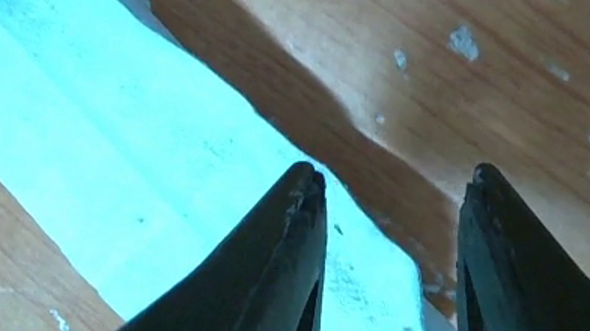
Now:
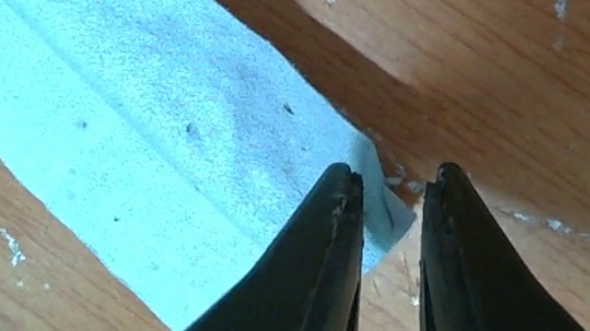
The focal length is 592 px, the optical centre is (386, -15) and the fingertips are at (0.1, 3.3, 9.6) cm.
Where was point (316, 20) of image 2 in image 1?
[366, 136]
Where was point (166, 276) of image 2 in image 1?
out of view
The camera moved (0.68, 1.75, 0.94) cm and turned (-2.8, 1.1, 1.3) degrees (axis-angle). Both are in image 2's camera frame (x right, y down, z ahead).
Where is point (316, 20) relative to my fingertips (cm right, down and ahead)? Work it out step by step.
Same point in image 1: (366, 136)
Lens distortion: small
Corrected for the turn = (366, 136) rotated by (2.8, -1.1, -1.3) degrees = (358, 106)
Disparity in y = 106 − 20 = 86 px
Pixels from centre = 106 − (-15) = 121 px
Depth = (focal length × move down − pixels from centre × move ahead) / disparity = (592 × 1.75 − 121 × 0.94) / 86 = (1036 − 113.74) / 86 = 922.26 / 86 = 10.7 cm
Right of the camera = (x − centre x) × depth / focal length = (316 − 386) × 10.7 / 592 = -1.3 cm
Down from the camera = (y − centre y) × depth / focal length = (20 − (-15)) × 10.7 / 592 = 0.6 cm
Offset = (right, down, depth) − fingertips = (-1.3, 0.6, 10.7) − (0.1, 3.3, 9.6) = (-1.4, -2.7, 1.1) cm
Is that point where the fingertips would close? no
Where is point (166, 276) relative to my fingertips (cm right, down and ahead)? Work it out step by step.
Same point in image 1: out of view, so can't triangulate
Estimated depth ≈ 12.4 cm
Right of the camera = (x − centre x) × depth / focal length = (166 − 386) × 12.4 / 592 = -4.6 cm
Down from the camera = (y − centre y) × depth / focal length = (276 − (-15)) × 12.4 / 592 = 6.1 cm
Offset = (right, down, depth) − fingertips = (-4.6, 6.1, 12.4) − (0.1, 3.3, 9.6) = (-4.7, 2.8, 2.8) cm
Is that point where the fingertips would close? no
